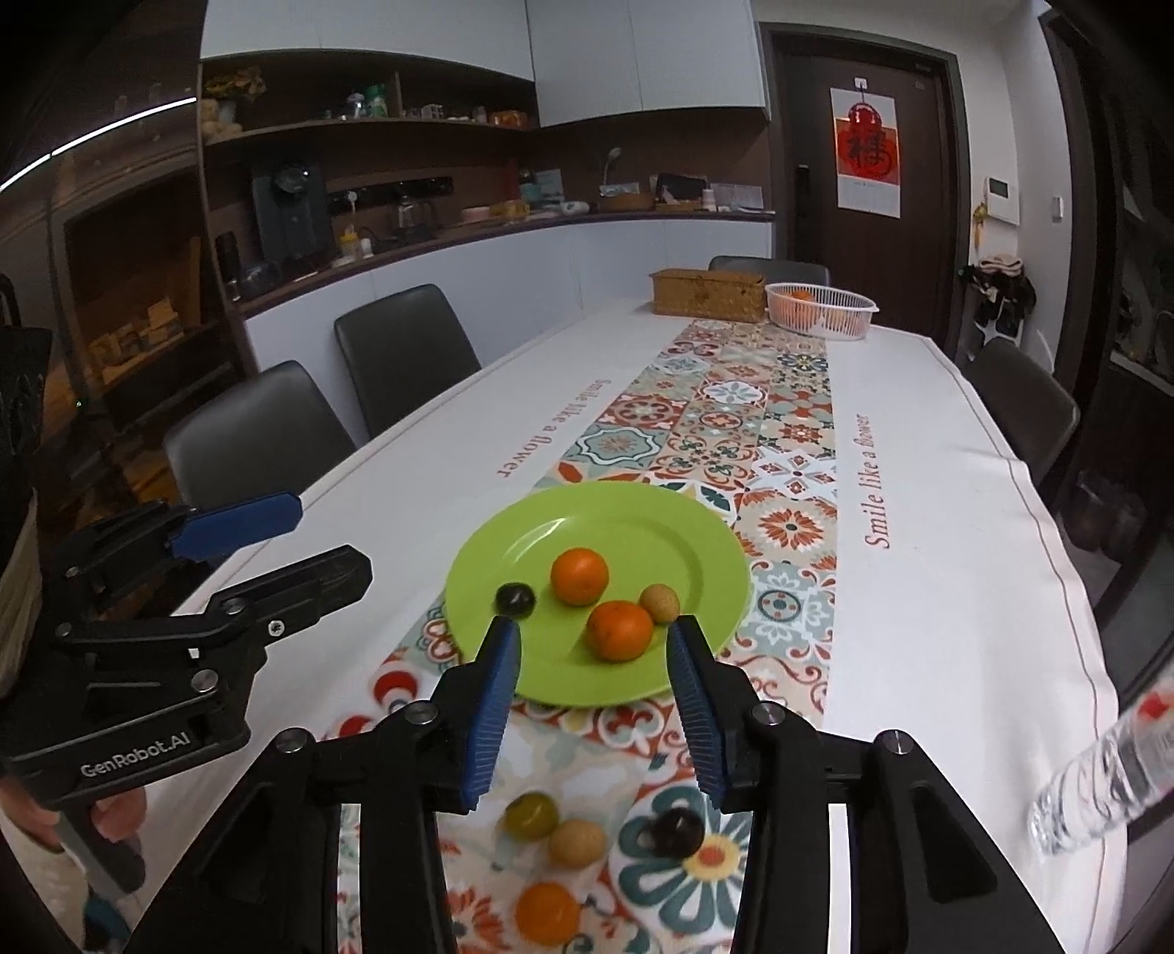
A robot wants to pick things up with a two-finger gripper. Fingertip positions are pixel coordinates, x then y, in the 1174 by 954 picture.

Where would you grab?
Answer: [[531, 870], [583, 799]]

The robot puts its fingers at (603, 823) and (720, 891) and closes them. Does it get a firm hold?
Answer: No

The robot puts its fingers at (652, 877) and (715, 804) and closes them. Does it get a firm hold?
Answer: Yes

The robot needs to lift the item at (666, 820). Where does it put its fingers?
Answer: [[632, 823], [723, 847]]

